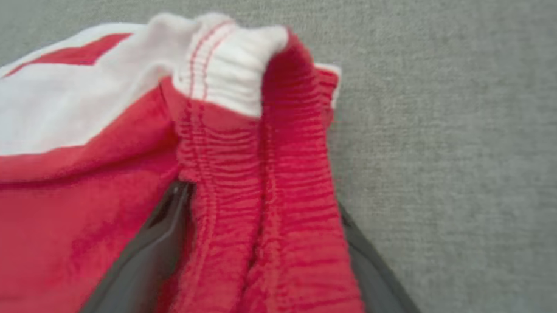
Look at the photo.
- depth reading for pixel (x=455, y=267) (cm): 8.3
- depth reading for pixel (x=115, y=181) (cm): 9.6
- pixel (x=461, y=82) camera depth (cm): 10.2
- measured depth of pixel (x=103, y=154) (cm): 9.1
